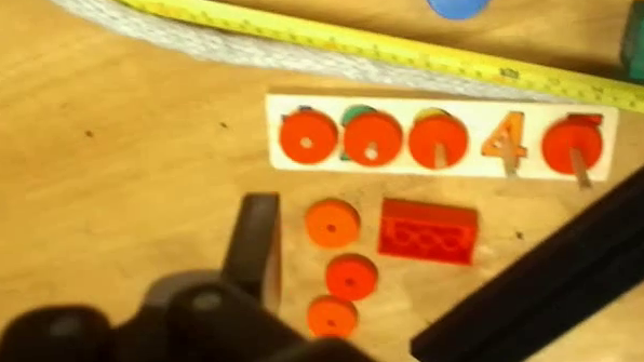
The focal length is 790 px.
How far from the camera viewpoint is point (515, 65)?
0.449 m

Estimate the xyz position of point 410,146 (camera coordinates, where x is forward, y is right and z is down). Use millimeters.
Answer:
(487, 55, -22)

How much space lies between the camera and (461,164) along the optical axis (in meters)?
0.503

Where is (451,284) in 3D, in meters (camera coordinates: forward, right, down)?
(0.576, 0.093, 0.074)

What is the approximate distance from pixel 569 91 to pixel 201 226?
27.0cm

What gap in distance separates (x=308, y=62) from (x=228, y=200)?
0.132 metres

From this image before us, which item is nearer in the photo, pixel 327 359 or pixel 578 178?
pixel 327 359

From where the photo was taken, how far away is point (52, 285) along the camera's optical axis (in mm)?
616

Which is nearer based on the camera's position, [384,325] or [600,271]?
[600,271]

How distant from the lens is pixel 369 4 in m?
0.461

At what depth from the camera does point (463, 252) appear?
53.4 centimetres

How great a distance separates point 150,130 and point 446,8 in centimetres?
21.2

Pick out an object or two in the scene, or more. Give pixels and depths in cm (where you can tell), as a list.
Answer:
- peg board (537, 156): 49.2 cm
- white rope (170, 34)

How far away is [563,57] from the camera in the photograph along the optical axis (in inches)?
18.37

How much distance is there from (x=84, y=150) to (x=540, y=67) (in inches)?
11.99

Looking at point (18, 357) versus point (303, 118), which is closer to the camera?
point (18, 357)

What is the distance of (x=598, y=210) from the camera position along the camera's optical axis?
0.514 metres

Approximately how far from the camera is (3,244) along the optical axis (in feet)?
1.963
